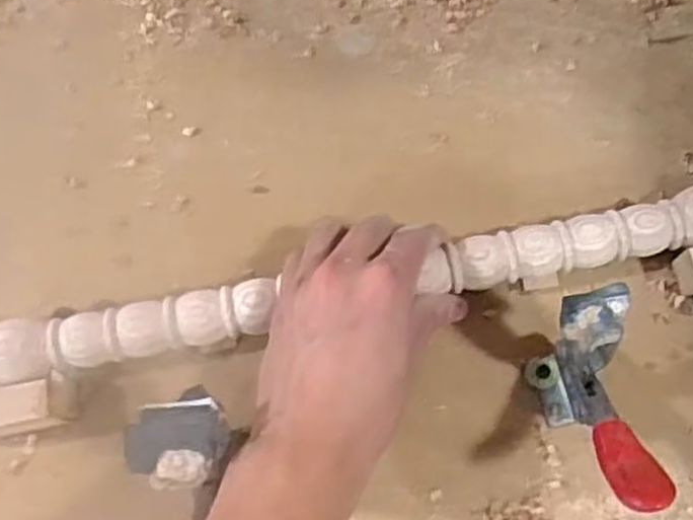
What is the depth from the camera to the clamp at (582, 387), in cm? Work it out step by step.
Edges: (589, 290), (641, 513)
True size across the view ≈ 11.1 cm
Apparent size = √((641 − 589)² + (513 − 290)²) = 229 px
Focal length ≈ 810 px
Distance from the camera = focal length × true size ÷ apparent size = 810 × 11.1 ÷ 229 = 39.3 cm
